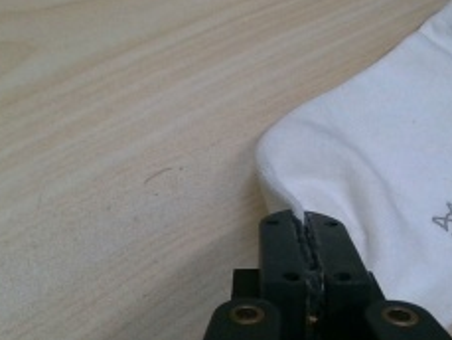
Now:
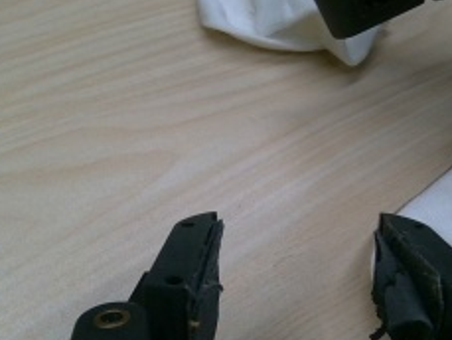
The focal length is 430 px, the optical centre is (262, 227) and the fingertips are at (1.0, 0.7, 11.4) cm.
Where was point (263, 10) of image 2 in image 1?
out of view
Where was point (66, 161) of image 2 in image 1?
out of view
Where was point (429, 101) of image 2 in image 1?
out of view
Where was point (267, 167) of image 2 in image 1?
[151, 64]
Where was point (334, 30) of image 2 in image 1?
out of view
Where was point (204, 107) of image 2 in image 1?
out of view
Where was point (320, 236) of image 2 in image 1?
[209, 146]
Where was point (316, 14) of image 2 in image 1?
out of view
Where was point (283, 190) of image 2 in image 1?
[168, 92]
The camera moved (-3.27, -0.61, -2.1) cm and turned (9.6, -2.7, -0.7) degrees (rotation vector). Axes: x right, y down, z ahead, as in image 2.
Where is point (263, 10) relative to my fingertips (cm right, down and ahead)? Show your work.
In image 1: out of view, so can't triangulate
Depth by eye ≈ 20.8 cm
Right of the camera = (x - centre x) * depth / focal length = (263 - 262) * 20.8 / 430 = 0.0 cm
Down from the camera = (y - centre y) * depth / focal length = (10 - 227) * 20.8 / 430 = -10.5 cm
Offset = (right, down, depth) - fingertips = (0.0, -10.5, 20.8) - (1.0, 0.7, 11.4) = (-1.0, -11.2, 9.4) cm
Between the fingers? no
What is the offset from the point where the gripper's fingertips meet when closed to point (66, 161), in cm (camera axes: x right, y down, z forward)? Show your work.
In image 1: out of view, so can't triangulate
Depth by eye ≈ 15.6 cm
Right of the camera = (x - centre x) * depth / focal length = (66 - 262) * 15.6 / 430 = -7.1 cm
Down from the camera = (y - centre y) * depth / focal length = (161 - 227) * 15.6 / 430 = -2.4 cm
Offset = (right, down, depth) - fingertips = (-7.1, -2.4, 15.6) - (1.0, 0.7, 11.4) = (-8.1, -3.1, 4.2) cm
Between the fingers? no
